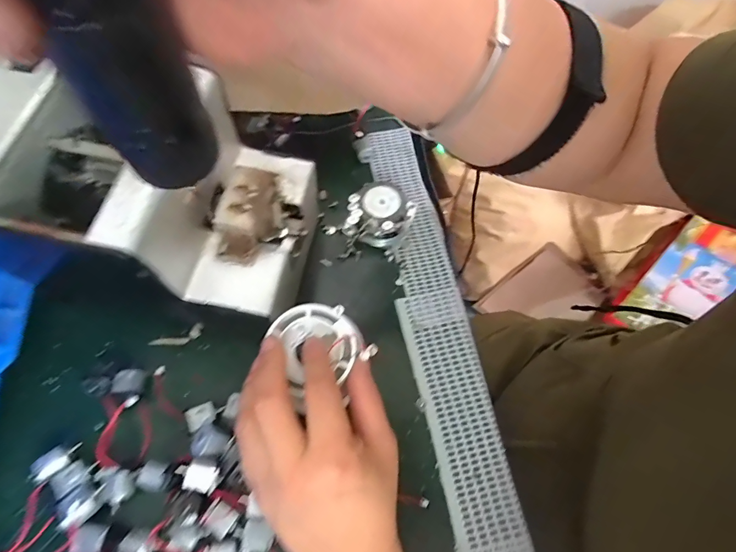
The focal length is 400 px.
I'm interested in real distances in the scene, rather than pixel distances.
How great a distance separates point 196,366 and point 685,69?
1.146 feet

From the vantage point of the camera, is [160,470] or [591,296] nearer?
[160,470]

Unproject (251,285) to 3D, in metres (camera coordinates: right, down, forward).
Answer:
(-0.075, 0.006, 0.257)

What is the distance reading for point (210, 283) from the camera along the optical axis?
0.831ft

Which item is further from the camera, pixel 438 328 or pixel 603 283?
pixel 603 283

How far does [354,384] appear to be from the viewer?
0.761 ft

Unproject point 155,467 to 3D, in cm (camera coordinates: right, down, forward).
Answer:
(-14.3, 12.9, 26.8)

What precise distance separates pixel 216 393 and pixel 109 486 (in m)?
0.084

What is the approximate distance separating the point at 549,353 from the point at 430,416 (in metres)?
0.147

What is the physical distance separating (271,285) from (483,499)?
0.211m

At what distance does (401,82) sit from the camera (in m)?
0.151

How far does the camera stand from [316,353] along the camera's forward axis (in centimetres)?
22.9

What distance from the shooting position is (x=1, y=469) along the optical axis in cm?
27.0

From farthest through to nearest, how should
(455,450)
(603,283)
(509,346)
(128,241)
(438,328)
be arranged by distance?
(603,283) > (509,346) > (438,328) > (455,450) > (128,241)

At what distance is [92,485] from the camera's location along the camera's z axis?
263 millimetres

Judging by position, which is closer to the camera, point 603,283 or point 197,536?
point 197,536

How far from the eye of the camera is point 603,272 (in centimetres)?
92.3

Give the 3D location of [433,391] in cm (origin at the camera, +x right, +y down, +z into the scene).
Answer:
(5.1, 9.0, 31.1)

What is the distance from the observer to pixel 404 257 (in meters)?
0.355

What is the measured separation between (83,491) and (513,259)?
90.1cm

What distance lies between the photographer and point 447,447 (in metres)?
0.296

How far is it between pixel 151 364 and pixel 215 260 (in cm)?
11.7

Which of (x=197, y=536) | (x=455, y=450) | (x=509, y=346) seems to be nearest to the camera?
(x=197, y=536)
